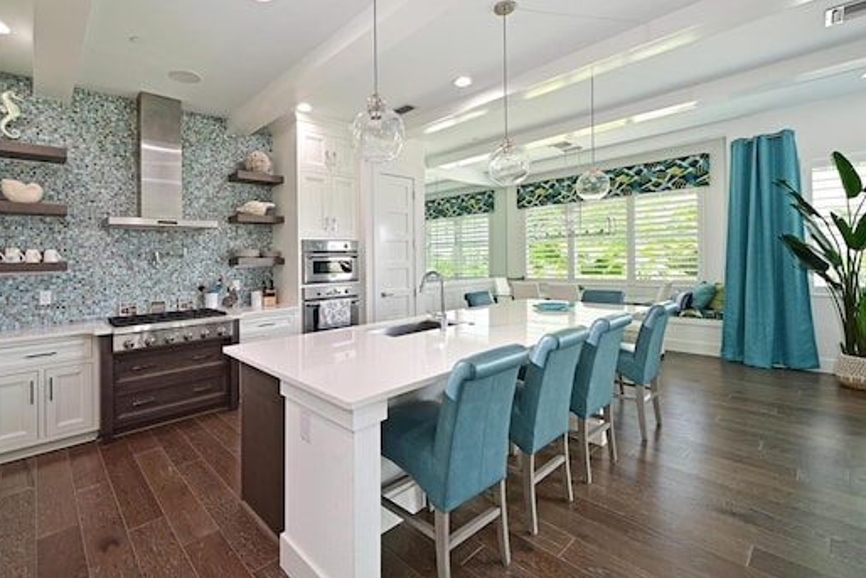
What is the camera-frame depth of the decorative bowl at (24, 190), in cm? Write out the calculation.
Edges: (0, 187), (43, 194)
True span across the view ≈ 33.0 cm
Span in pixels = √((43 − 0)² + (194 − 187)²) = 44 px
Focal length ≈ 410 px
Depth = focal length × true span / span in pixels = 410 × 33.0 / 44 = 307.5 cm
